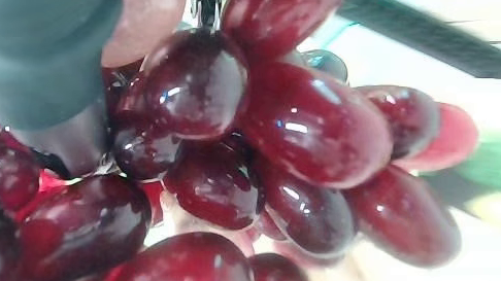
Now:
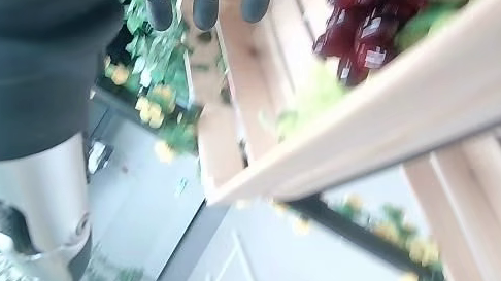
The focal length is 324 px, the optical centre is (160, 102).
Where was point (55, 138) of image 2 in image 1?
on the gripper
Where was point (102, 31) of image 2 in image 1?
on the gripper
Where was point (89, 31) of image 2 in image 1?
on the gripper
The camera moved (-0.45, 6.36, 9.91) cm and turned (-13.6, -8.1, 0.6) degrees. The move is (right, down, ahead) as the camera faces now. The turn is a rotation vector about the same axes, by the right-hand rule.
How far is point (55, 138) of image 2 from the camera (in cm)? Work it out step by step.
Same point in image 1: it moves with the camera, so can't triangulate
Depth by eye: about 7.3 cm
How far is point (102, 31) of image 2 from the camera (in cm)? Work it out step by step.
Same point in image 1: it moves with the camera, so can't triangulate
Depth by eye: about 6.2 cm
